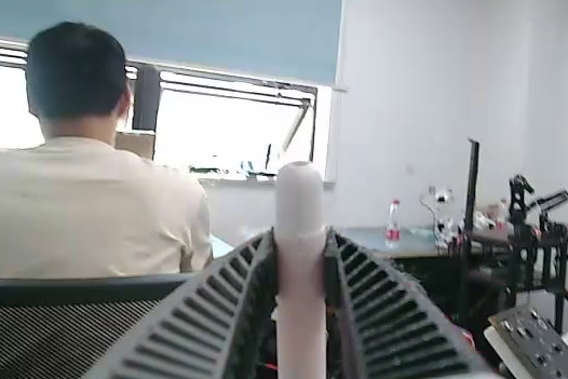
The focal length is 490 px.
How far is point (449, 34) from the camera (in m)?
3.00
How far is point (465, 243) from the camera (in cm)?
213.1
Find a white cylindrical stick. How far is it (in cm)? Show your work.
Location: (298, 208)
Opposite edges: (279, 282), (322, 282)
Span in the image = 322 − 279 = 43 px
Actual span ≈ 1.1 cm
Distance = focal length × actual span / span in the image = 490 × 1.1 / 43 = 12.5 cm
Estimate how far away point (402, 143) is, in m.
2.85
